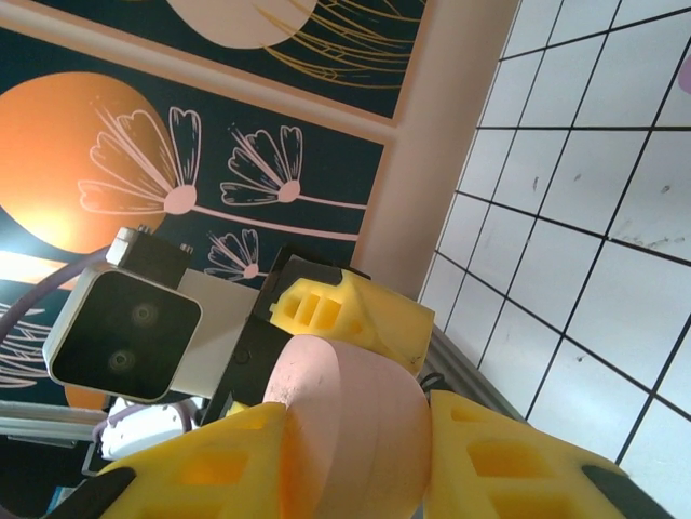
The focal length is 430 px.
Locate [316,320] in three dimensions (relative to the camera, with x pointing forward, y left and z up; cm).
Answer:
(13.3, 0.9, -1.8)

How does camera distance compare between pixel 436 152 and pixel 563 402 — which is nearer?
pixel 563 402

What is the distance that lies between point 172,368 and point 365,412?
110 millimetres

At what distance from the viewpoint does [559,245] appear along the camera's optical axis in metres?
0.44

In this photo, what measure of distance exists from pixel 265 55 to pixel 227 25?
0.214 ft

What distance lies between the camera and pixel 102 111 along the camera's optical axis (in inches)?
24.13

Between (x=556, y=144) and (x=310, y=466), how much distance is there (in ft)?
1.64

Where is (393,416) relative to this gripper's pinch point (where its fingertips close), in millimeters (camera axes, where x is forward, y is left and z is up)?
(-13, -7, 6)

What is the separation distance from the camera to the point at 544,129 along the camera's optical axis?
1.646 ft

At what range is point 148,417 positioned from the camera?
14.82 inches

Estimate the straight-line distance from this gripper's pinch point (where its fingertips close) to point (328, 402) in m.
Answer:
0.02

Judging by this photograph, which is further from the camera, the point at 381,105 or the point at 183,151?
the point at 381,105

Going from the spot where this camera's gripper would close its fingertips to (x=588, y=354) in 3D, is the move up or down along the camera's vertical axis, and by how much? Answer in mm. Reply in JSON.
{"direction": "down", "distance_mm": 47}

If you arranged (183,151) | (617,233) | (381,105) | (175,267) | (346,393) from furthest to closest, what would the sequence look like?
(381,105) → (183,151) → (617,233) → (175,267) → (346,393)

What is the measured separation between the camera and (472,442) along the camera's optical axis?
0.229 ft

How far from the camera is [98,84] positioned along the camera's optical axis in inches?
23.75

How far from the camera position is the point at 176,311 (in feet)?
0.53

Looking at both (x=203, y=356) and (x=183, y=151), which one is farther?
(x=183, y=151)

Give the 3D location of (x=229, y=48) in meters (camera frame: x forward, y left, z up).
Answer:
(0.625, 0.171, 0.318)

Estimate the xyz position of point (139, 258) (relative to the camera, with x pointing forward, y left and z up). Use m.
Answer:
(0.162, 0.079, 0.002)

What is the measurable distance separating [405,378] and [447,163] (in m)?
0.69

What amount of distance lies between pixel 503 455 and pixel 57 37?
743 mm

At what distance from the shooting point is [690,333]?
306mm

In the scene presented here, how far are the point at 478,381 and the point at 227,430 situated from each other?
0.49 m

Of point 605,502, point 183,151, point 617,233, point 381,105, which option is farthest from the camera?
point 381,105

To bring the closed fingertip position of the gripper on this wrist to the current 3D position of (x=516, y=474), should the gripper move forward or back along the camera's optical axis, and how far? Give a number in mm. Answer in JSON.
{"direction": "back", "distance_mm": 23}

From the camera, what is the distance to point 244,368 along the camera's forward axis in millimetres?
173
